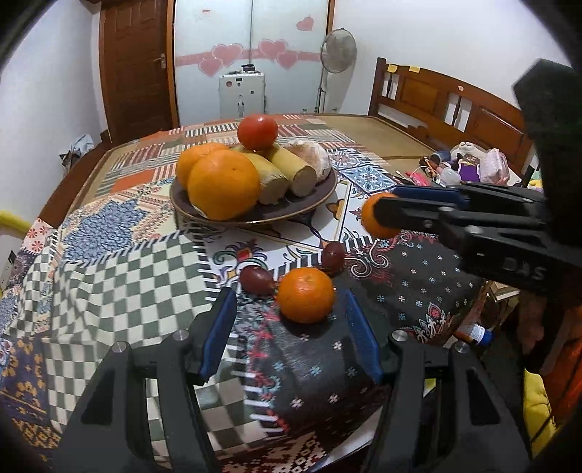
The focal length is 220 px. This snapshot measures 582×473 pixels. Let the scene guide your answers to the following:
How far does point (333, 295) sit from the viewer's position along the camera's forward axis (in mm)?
137

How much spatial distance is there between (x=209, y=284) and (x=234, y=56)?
2.15 m

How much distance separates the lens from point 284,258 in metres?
0.19

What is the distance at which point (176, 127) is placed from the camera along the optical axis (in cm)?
171.8

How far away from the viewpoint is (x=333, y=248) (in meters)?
0.18

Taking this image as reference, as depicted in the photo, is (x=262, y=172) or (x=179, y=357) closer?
(x=179, y=357)

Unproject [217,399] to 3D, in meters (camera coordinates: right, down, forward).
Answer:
(-0.044, 0.098, 0.101)

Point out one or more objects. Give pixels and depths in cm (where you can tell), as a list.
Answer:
- red tomato (257, 132): 23.7 cm
- fan (338, 47): 129.5 cm
- dark plate (306, 201)
- patchwork cloth (120, 262): 17.4 cm
- wooden bench (447, 106): 94.6 cm

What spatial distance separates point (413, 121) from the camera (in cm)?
122.3

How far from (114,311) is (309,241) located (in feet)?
0.62

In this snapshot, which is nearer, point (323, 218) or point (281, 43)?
point (323, 218)

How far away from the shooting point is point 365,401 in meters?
0.11

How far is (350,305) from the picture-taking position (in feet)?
0.34

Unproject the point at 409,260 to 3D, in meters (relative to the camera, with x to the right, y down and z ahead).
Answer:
(0.114, 0.025, 0.193)

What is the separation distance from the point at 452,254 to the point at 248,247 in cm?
21.7

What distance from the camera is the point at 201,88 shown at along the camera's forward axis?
1.59 metres

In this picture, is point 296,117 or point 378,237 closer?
point 378,237

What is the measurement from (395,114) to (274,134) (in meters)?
1.55
